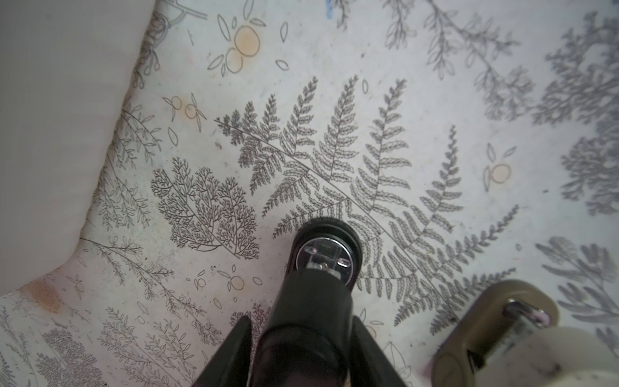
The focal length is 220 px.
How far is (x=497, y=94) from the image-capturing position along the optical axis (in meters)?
0.086

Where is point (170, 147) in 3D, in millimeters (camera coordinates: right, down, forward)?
(-73, -29, 122)

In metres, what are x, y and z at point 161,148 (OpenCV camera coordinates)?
(-0.080, -0.029, 0.123)

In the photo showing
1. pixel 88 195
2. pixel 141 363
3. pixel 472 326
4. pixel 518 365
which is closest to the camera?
pixel 518 365

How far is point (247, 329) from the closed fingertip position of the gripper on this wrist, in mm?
23

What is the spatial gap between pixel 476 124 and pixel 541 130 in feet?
0.078

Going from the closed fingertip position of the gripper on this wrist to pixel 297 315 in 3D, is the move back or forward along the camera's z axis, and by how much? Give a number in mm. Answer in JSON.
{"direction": "back", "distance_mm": 22}

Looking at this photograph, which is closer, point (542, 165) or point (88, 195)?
point (542, 165)

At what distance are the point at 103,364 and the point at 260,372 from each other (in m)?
0.212

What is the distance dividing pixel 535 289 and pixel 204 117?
0.176 meters

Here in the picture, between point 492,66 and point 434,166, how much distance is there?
0.040 meters

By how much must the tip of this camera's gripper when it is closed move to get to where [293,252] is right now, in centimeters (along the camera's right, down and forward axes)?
(-0.3, -2.7, 1.6)

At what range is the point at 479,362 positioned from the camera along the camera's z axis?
98 millimetres

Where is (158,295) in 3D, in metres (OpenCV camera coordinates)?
(-0.099, 0.061, 0.151)

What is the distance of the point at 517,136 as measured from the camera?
8.8 cm

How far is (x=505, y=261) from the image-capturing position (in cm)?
10.1

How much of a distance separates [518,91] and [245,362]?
0.144 meters

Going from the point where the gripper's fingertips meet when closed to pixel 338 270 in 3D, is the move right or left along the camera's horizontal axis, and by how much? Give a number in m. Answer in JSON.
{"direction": "right", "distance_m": 0.018}

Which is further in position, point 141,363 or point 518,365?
point 141,363

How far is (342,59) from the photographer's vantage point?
94mm

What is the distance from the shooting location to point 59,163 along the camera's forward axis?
4.00 inches

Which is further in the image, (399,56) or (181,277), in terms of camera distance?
(181,277)

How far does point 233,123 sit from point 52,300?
0.715 ft

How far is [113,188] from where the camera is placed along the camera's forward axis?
137 mm

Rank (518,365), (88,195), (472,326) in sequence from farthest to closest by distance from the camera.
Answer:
(88,195), (472,326), (518,365)

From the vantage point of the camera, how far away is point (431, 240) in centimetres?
10.5

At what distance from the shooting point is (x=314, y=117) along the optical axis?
0.102 metres
